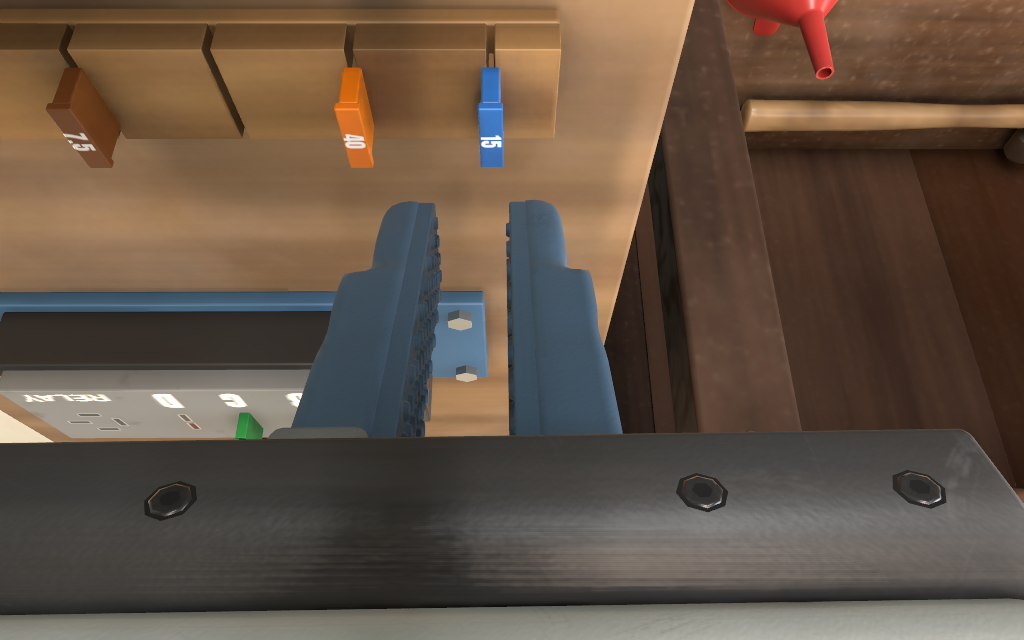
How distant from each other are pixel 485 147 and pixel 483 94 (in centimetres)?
1.2

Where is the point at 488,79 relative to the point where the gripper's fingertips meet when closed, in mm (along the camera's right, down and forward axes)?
(3, -35, -2)

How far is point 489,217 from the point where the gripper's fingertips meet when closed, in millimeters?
74

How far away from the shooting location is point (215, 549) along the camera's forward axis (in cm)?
6.7

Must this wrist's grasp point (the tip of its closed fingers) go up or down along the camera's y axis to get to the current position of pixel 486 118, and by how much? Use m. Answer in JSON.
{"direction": "up", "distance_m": 0.026}

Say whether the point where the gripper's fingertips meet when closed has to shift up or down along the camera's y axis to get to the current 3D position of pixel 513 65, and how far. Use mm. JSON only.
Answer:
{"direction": "up", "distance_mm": 38}

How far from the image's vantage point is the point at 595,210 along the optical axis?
0.762ft

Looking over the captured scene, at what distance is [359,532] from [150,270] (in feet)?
0.745

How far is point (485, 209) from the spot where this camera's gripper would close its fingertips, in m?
0.071

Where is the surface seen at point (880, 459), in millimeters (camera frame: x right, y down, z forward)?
(37, 14, 75)

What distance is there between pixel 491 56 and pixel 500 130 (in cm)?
1.8

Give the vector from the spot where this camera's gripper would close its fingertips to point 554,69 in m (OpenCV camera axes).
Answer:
(0.018, -0.038, 0.001)

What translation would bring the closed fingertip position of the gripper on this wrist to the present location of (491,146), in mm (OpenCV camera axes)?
(4, -22, 4)

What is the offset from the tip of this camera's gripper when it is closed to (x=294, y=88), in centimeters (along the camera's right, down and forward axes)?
(-4.0, -3.5, 0.6)

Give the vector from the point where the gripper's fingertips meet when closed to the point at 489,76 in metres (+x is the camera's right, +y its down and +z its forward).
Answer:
(0.003, -0.036, -0.001)

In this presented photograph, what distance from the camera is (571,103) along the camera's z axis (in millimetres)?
191

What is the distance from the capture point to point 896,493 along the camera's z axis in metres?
0.071

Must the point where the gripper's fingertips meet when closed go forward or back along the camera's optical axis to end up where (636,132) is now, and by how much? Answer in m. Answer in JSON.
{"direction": "forward", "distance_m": 0.038}

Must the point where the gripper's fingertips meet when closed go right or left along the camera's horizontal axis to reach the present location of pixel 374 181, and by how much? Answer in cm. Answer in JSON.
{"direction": "left", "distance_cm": 3.2}

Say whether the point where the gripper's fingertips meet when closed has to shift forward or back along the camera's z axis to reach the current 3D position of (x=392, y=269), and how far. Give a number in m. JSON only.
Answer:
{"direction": "back", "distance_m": 0.031}
